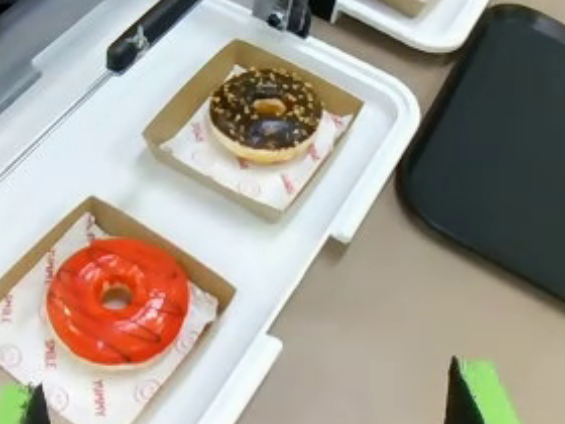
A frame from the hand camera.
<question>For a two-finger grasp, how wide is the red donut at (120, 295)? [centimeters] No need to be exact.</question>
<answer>9 cm</answer>
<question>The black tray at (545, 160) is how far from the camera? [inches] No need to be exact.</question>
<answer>25 in</answer>
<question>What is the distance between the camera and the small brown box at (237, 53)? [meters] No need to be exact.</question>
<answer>0.64 m</answer>
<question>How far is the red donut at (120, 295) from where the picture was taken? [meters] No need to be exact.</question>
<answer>0.50 m</answer>
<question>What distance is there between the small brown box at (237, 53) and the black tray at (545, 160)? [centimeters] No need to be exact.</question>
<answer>30 cm</answer>
